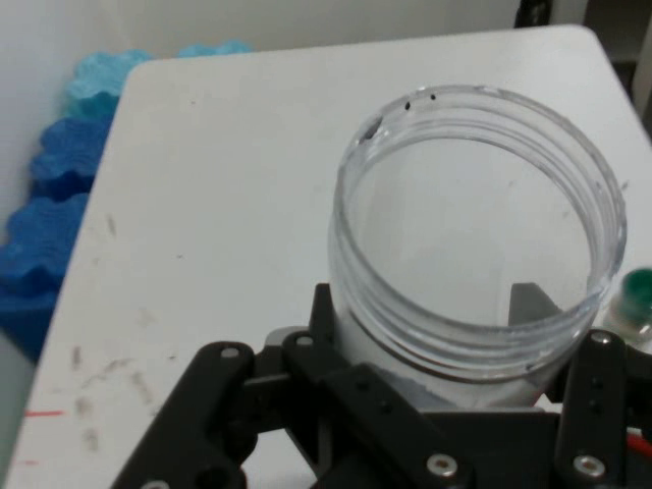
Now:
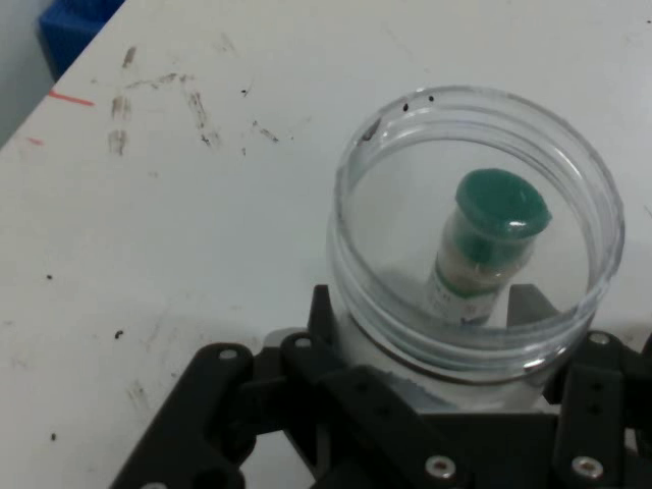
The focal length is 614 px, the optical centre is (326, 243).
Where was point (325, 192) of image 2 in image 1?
hidden
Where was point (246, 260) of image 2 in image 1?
out of view
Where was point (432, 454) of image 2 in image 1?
on the gripper
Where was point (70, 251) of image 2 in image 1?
out of view
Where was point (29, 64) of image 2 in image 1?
out of view
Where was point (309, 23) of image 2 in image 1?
[205, 277]
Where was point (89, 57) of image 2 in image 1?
[44, 369]
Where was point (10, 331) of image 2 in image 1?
out of view
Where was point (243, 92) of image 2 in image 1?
[171, 359]
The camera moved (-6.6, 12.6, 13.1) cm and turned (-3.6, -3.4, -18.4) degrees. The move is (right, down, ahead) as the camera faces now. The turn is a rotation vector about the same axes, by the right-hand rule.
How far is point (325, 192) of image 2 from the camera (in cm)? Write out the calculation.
Same point in image 1: hidden, so can't triangulate
Depth ≈ 36.6 cm
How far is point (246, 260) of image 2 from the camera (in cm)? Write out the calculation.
Same point in image 1: out of view, so can't triangulate
Depth ≈ 33.5 cm
